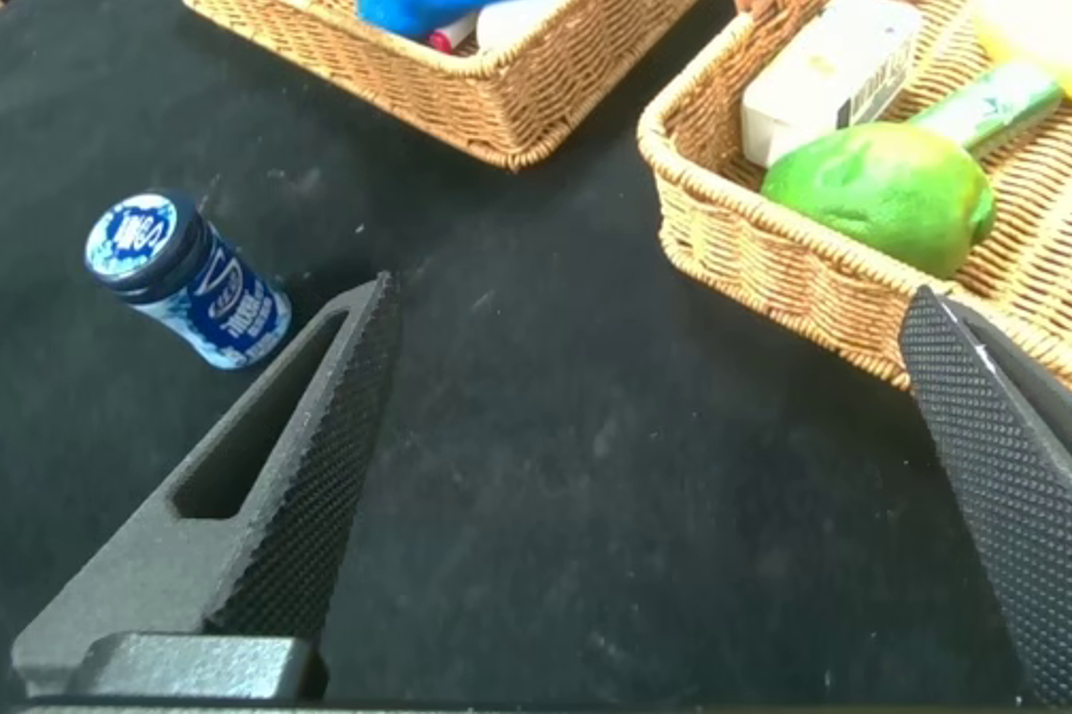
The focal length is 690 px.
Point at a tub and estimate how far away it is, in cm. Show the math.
Position in the image: (190, 285)
Edges: (153, 317), (227, 243)
Size in pixels = √((227 - 153)² + (317 - 243)²) = 105 px
Physical size ≈ 4.4 cm
Distance from the camera = focal length × physical size / size in pixels = 690 × 4.4 / 105 = 28.9 cm
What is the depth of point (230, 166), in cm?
42.1
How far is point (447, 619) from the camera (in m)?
0.26
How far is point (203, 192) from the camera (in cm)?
41.3
